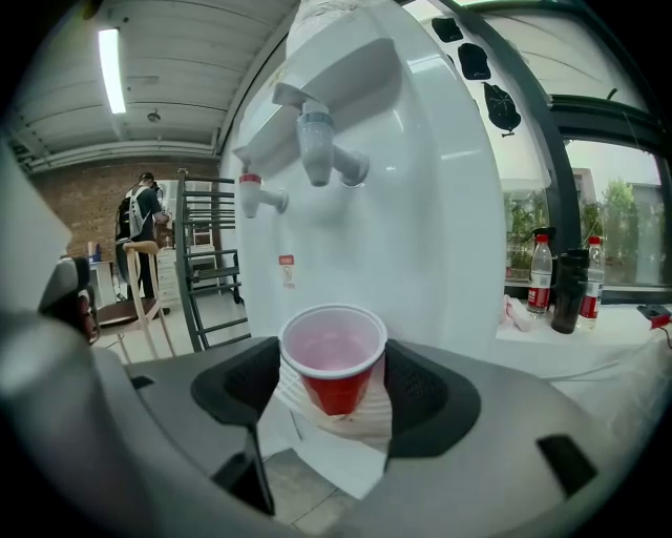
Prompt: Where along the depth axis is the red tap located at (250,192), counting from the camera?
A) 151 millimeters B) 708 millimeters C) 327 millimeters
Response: A)

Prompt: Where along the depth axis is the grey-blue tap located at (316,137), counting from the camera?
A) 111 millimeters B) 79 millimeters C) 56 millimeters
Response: B)

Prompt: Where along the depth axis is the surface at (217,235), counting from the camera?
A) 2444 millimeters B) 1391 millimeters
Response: A)

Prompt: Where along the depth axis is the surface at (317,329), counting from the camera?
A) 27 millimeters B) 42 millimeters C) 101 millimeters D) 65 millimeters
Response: C)

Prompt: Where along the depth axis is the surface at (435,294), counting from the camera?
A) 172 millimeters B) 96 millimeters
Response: B)

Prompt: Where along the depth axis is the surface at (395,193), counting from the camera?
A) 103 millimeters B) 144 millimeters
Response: A)

